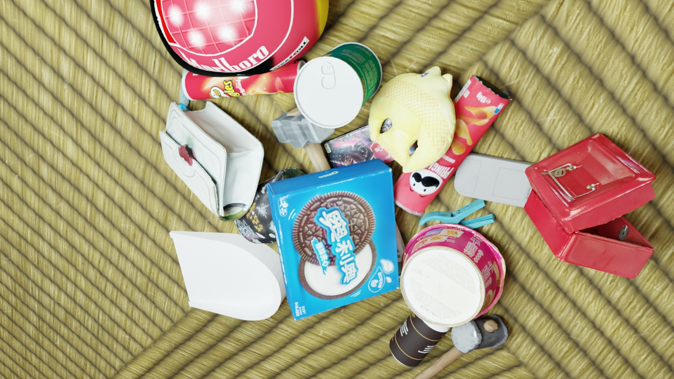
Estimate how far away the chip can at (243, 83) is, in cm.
81.9
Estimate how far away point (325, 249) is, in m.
0.772
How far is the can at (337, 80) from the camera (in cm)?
72.7
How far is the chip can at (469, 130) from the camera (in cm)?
76.3
